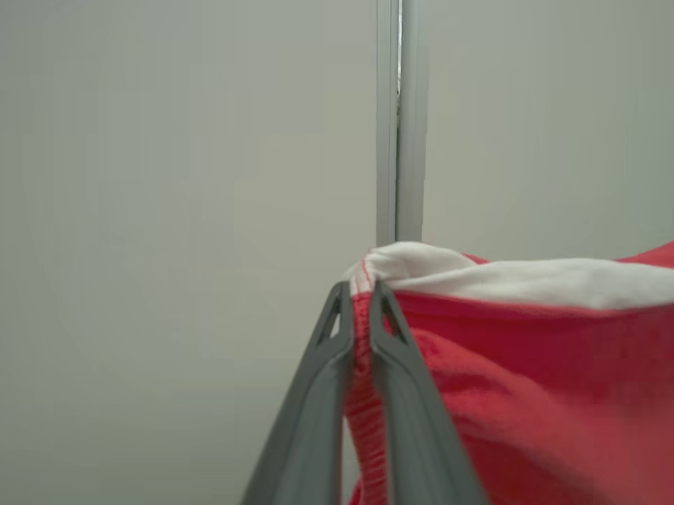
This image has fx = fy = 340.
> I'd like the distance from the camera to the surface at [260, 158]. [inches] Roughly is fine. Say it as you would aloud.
eighteen inches
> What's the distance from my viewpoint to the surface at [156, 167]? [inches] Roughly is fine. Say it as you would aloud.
seventeen inches
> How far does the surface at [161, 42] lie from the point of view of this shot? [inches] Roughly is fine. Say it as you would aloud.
sixteen inches
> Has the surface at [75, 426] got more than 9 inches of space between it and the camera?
yep
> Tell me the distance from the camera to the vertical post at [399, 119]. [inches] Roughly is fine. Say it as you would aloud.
nineteen inches
